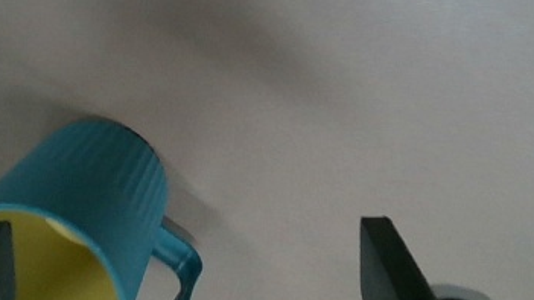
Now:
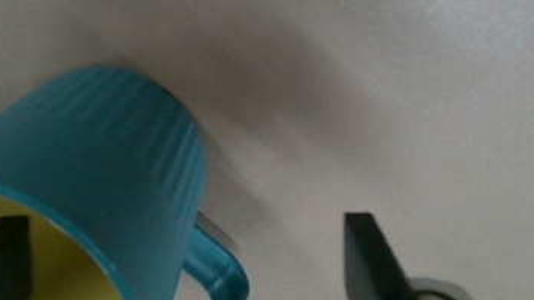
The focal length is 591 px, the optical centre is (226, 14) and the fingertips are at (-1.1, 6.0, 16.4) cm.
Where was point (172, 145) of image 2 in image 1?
[139, 172]
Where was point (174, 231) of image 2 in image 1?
[141, 230]
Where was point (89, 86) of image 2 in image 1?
[83, 137]
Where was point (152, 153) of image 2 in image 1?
[127, 180]
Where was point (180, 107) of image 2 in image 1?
[145, 145]
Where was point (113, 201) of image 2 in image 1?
[100, 212]
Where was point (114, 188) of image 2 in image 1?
[102, 204]
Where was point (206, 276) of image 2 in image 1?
[172, 260]
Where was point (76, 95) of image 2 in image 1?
[75, 145]
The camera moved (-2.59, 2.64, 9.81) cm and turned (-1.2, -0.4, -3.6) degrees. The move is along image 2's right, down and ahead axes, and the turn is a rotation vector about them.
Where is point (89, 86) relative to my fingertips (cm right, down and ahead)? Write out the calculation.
Same point in image 1: (83, 137)
Lens distortion: small
With the camera's turn undone = (83, 137) rotated by (1.2, 0.4, 3.6) degrees = (81, 115)
Disparity in y = 115 - 86 = 29 px
Pixels from centre = 115 - 14 = 101 px
Depth = (focal length * move down - pixels from centre * move ahead) / disparity = (591 * 2.64 - 101 * 9.81) / 29 = (1560.24 - 990.81) / 29 = 569.43 / 29 = 19.6 cm
Right of the camera = (x - centre x) * depth / focal length = (89 - 226) * 19.6 / 591 = -4.5 cm
Down from the camera = (y - centre y) * depth / focal length = (86 - 14) * 19.6 / 591 = 2.4 cm
Offset = (right, down, depth) - fingertips = (-4.5, 2.4, 19.6) - (-1.1, 6.0, 16.4) = (-3.4, -3.6, 3.2) cm
Would the fingertips close on that exact spot? no
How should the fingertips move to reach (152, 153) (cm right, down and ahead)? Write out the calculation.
Same point in image 1: (127, 180)
Lens distortion: small
With the camera's turn undone = (127, 180) rotated by (1.2, 0.4, 3.6) degrees = (122, 160)
Disparity in x = 122 - 152 = -30 px
Pixels from centre = 122 - 226 = -104 px
Depth = (focal length * move right - pixels from centre * move ahead) / disparity = (591 * (-2.59) - (-104) * 9.81) / (-30) = (-1530.69 - (-1020.24)) / (-30) = -510.45 / (-30) = 17.0 cm
Right of the camera = (x - centre x) * depth / focal length = (152 - 226) * 17.0 / 591 = -2.1 cm
Down from the camera = (y - centre y) * depth / focal length = (153 - 14) * 17.0 / 591 = 4.0 cm
Offset = (right, down, depth) - fingertips = (-2.1, 4.0, 17.0) - (-1.1, 6.0, 16.4) = (-1.0, -2.0, 0.6) cm
Would the fingertips close on that exact spot? no
